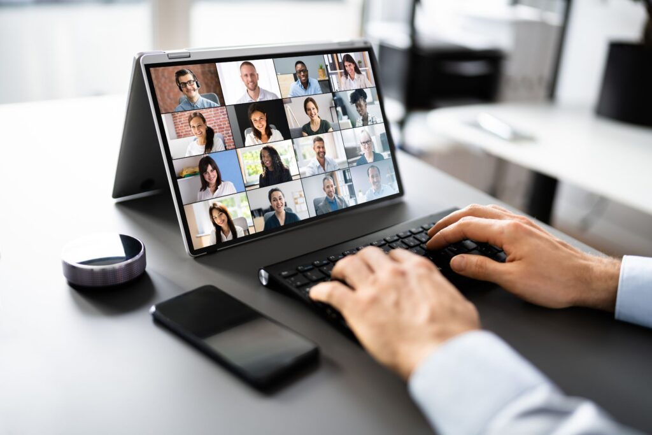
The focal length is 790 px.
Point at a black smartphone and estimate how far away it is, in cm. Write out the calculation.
Position in the image: (237, 335)
Edges: (157, 304), (307, 363)
Size in the image = √((307 − 157)² + (363 − 304)²) = 161 px
Actual size ≈ 14.3 cm
Distance = focal length × actual size ÷ size in the image = 790 × 14.3 ÷ 161 = 70.2 cm
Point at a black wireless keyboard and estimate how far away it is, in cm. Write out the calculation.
Position in the image: (385, 240)
Edges: (262, 283), (500, 249)
Size in the image = √((500 − 262)² + (283 − 249)²) = 240 px
Actual size ≈ 24.9 cm
Distance = focal length × actual size ÷ size in the image = 790 × 24.9 ÷ 240 = 82.0 cm
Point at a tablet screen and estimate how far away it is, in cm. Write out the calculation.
Position in the image: (271, 141)
Edges: (165, 151), (388, 133)
Size in the image = √((388 − 165)² + (151 − 133)²) = 224 px
Actual size ≈ 24.7 cm
Distance = focal length × actual size ÷ size in the image = 790 × 24.7 ÷ 224 = 87.1 cm
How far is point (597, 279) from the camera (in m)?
0.804
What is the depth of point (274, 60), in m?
0.892
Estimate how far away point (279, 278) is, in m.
0.781
